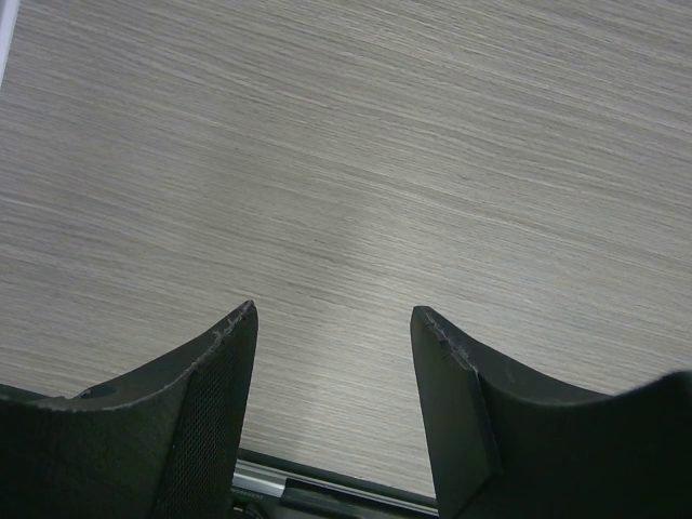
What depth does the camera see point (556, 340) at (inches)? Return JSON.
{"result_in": 12.8}
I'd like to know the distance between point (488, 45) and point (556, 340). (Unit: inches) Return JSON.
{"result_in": 8.9}
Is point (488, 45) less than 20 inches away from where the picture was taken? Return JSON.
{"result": true}
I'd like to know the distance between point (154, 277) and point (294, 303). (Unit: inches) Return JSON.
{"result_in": 4.1}
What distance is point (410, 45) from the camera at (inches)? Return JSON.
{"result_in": 12.0}
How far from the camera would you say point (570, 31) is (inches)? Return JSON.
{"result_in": 12.1}
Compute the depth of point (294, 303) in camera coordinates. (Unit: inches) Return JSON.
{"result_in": 12.5}
